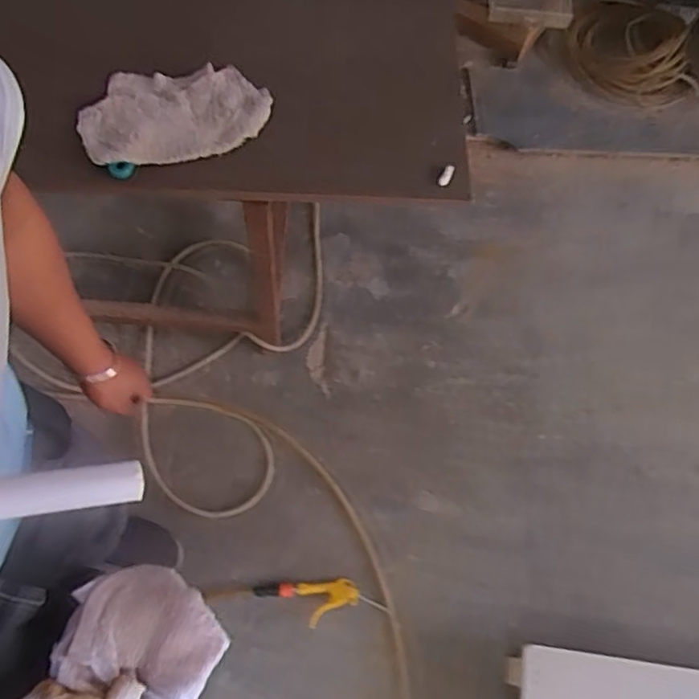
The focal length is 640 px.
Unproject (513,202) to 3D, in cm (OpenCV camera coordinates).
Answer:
(43.5, -39.2, 169.7)

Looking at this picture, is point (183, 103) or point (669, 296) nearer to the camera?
point (183, 103)

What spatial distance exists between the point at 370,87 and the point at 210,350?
0.690 meters

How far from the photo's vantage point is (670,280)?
64.70 inches

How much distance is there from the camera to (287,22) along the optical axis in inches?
45.65

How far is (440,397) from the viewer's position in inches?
58.39

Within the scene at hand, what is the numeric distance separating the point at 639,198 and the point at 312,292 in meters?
0.933

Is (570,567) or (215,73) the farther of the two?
(570,567)

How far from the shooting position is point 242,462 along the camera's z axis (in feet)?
4.562

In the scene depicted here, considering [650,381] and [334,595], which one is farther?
[650,381]

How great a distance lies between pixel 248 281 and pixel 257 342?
0.196m

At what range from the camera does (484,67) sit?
5.855 feet

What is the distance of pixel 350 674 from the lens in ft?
4.040

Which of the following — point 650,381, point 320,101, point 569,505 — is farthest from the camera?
point 650,381

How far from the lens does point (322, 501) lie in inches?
54.20

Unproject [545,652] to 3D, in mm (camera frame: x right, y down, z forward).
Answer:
(365, 565, 1189)

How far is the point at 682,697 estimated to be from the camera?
1.166m

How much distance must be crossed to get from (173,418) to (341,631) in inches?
22.30

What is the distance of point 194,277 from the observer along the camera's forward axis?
149.5 centimetres

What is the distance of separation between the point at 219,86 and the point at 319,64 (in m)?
0.263

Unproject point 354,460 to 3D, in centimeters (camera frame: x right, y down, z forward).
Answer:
(1.2, 24.8, 142.4)

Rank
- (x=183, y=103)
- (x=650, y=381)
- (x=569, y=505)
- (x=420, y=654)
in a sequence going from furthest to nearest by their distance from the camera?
(x=650, y=381) > (x=569, y=505) > (x=420, y=654) > (x=183, y=103)

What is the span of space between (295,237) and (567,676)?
1.132 m
